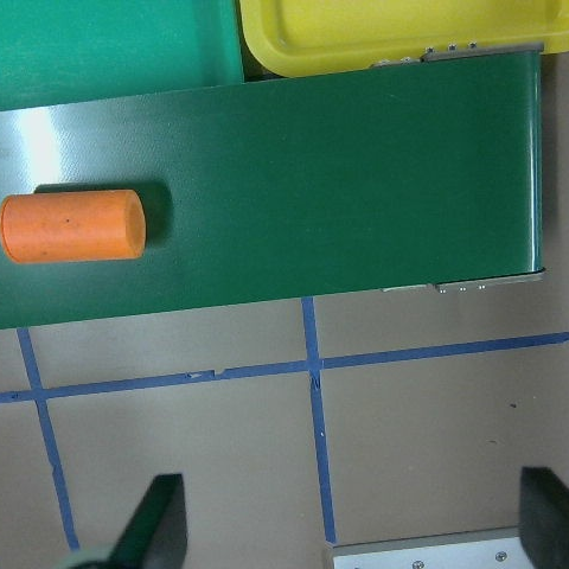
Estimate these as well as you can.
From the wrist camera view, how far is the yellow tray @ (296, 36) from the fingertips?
The fingertips are 35.7 cm from the yellow tray @ (296, 36).

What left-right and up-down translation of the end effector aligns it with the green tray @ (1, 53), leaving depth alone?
24.6 cm to the left and 20.3 cm up, then it's aligned.

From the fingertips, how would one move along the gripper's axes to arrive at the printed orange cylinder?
It needs 16.8 cm to the left, 7.3 cm up and 20.0 cm forward.

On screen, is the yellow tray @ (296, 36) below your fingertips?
No.

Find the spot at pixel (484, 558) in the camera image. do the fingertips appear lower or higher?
In the camera image, the fingertips appear higher than the spot at pixel (484, 558).

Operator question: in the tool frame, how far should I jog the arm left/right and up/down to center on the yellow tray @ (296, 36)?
To line the gripper up with the yellow tray @ (296, 36) in its own frame, it should move 2.1 cm to the left and 21.6 cm up.

